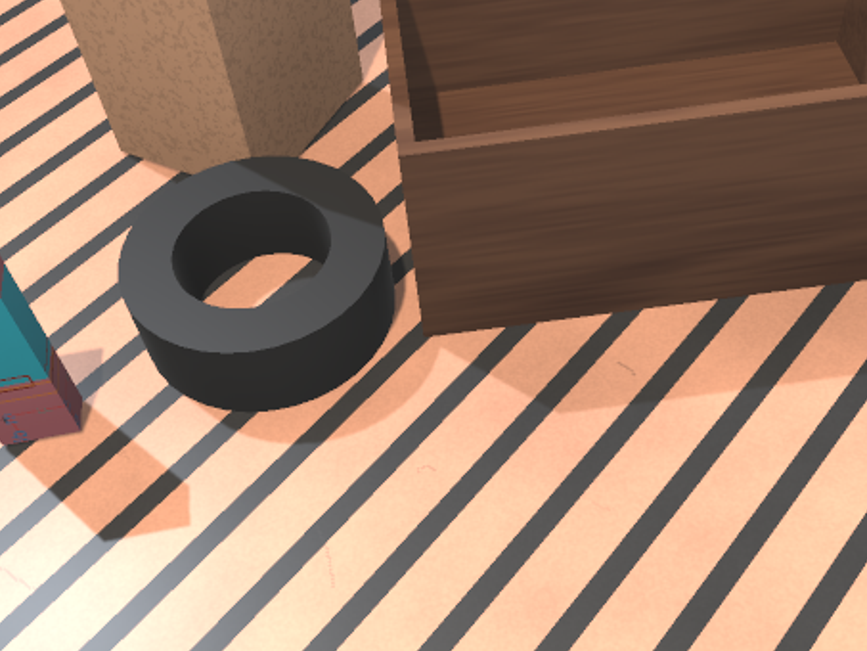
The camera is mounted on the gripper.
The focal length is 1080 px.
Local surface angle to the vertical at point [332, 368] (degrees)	0°
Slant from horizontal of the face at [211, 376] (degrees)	90°
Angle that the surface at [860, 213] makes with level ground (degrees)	90°
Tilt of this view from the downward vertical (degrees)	40°
